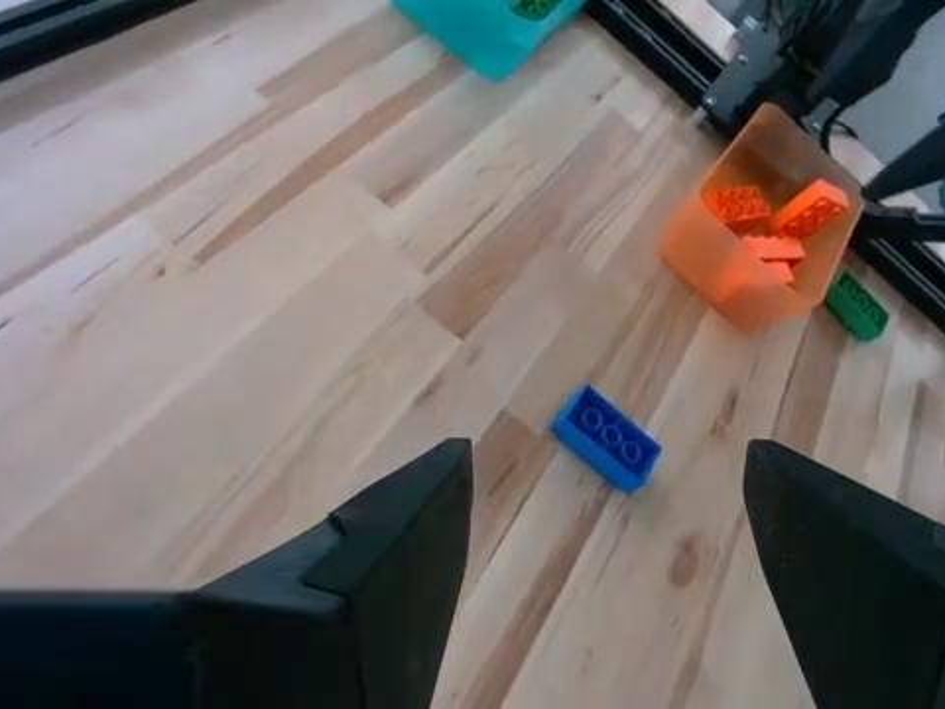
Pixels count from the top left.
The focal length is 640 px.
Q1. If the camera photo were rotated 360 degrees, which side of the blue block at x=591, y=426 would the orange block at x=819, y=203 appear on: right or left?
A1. Right

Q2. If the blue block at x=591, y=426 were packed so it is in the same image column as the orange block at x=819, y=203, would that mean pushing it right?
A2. Yes

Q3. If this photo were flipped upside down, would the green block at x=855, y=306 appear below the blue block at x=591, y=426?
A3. Yes

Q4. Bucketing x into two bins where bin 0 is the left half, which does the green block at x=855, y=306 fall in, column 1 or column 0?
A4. Column 1

